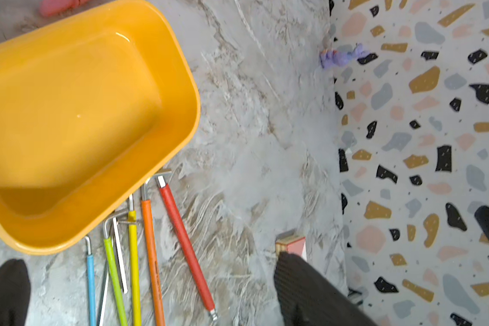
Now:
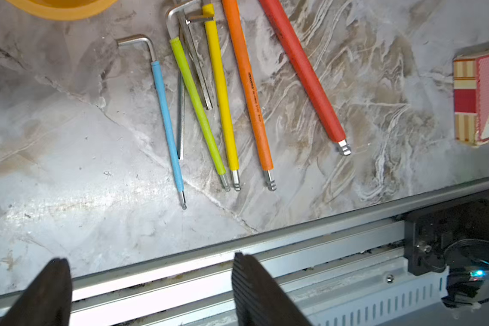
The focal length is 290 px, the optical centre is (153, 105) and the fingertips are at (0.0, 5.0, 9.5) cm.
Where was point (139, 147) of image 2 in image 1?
out of view
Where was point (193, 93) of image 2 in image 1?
[114, 277]
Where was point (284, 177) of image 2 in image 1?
out of view
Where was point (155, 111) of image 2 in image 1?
[84, 295]
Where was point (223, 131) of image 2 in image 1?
[132, 308]
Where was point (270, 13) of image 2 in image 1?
[171, 214]
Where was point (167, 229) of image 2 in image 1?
out of view
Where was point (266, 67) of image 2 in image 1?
[166, 253]
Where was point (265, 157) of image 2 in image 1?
out of view
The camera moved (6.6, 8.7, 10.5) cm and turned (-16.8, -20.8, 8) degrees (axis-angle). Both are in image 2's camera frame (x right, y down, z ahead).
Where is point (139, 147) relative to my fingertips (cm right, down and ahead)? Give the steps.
In image 1: out of view, so can't triangulate
Depth ≈ 25.0 cm
Right of the camera ≈ -1.2 cm
Down from the camera ≈ 3.4 cm
From the fingertips = (right, down, depth) − fingertips = (-1.2, 3.4, 25.0) − (0.0, 5.0, 9.5) = (-1.2, -1.6, 15.5) cm
If I closed now, would that point be between the fingertips? no
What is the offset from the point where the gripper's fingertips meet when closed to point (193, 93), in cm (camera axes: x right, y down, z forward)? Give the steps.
In image 1: (114, 277)
Lens distortion: small, but non-square pixels can throw off triangulation
Depth ≈ 24.7 cm
Right of the camera = (x − centre x) × depth ÷ focal length = (193 − 153) × 24.7 ÷ 290 = 3.4 cm
Down from the camera = (y − centre y) × depth ÷ focal length = (93 − 105) × 24.7 ÷ 290 = -1.0 cm
From the fingertips = (right, down, depth) − fingertips = (3.4, -1.0, 24.7) − (0.0, 5.0, 9.5) = (3.4, -6.0, 15.2) cm
If I closed now, would that point be between the fingertips? no
